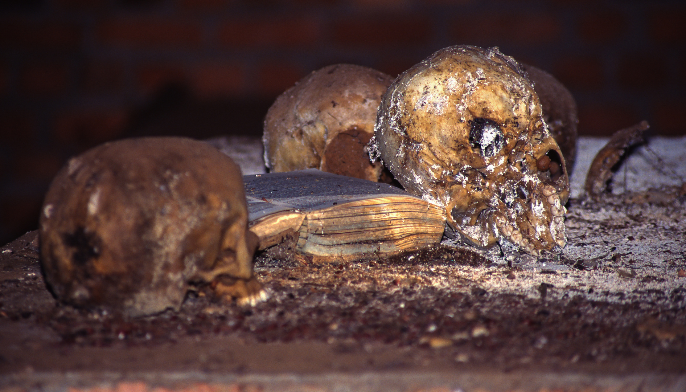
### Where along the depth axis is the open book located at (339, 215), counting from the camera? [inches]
about 32.0 inches

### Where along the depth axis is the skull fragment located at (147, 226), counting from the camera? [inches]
about 26.9 inches

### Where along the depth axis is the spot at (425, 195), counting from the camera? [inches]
about 34.1 inches

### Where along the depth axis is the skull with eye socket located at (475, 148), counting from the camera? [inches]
about 33.2 inches

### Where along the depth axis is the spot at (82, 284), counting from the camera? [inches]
about 27.4 inches

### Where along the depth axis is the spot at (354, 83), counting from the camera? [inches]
about 39.0 inches

